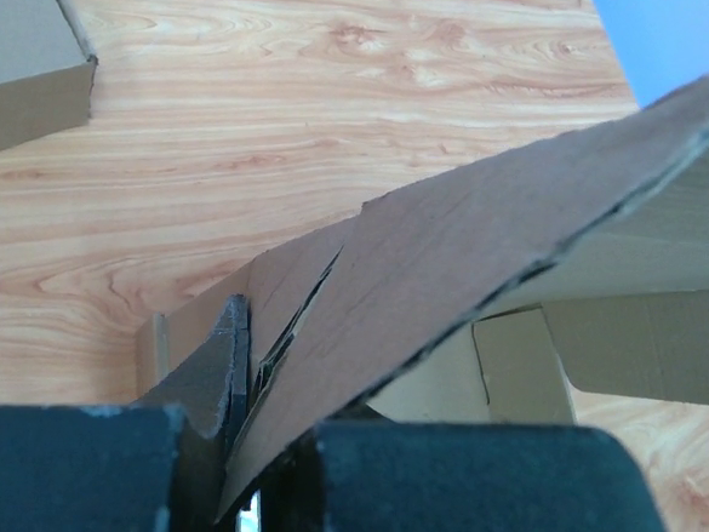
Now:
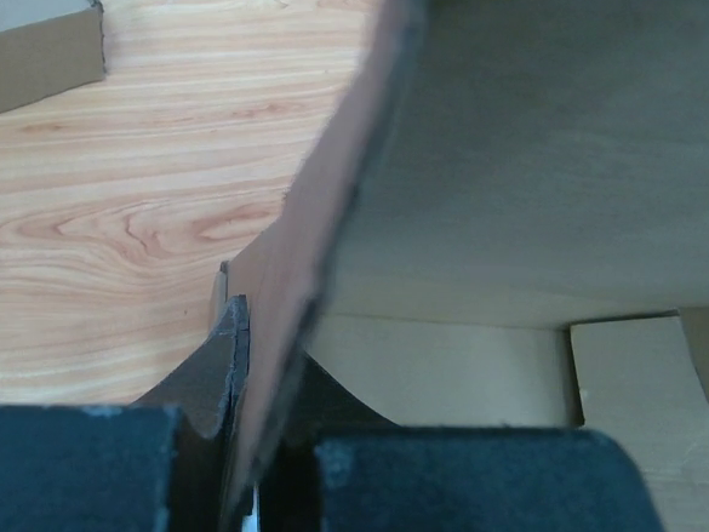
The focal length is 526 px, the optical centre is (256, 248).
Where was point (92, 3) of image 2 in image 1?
[88, 57]
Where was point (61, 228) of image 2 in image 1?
[42, 285]
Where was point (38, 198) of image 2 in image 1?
[18, 252]
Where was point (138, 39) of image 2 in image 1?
[123, 81]
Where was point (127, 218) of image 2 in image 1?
[111, 275]
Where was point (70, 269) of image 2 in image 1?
[52, 329]
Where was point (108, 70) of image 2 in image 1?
[92, 114]
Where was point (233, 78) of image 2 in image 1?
[217, 127]
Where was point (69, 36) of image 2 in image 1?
[60, 88]
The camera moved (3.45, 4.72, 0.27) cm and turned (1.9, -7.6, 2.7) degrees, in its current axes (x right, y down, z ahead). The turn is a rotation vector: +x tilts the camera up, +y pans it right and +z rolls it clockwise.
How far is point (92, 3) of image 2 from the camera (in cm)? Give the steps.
In image 1: (88, 57)
Lens distortion: small
Corrected for the turn = (88, 57) rotated by (-1.9, 7.6, -2.7) degrees = (156, 89)
Disparity in y = 89 - 3 = 86 px
Pixels from centre = 89 - 248 = -159 px
Depth = (focal length * move down - pixels from centre * move ahead) / disparity = (526 * 4.72 - (-159) * 0.27) / 86 = (2482.72 - (-42.93)) / 86 = 2525.65 / 86 = 29.4 cm
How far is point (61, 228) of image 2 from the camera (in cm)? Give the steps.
In image 1: (42, 285)
Lens distortion: small
Corrected for the turn = (42, 285) rotated by (-1.9, 7.6, -2.7) degrees = (121, 309)
Disparity in y = 309 - 228 = 81 px
Pixels from centre = 309 - 248 = 61 px
Depth = (focal length * move down - pixels from centre * move ahead) / disparity = (526 * 4.72 - 61 * 0.27) / 81 = (2482.72 - 16.47) / 81 = 2466.25 / 81 = 30.4 cm
